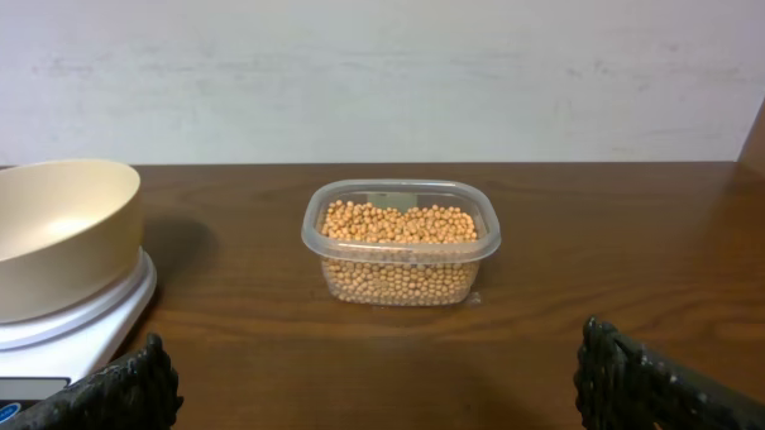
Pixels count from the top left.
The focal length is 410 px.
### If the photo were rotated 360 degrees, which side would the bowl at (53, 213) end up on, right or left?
left

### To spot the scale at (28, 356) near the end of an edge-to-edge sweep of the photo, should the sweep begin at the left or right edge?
right

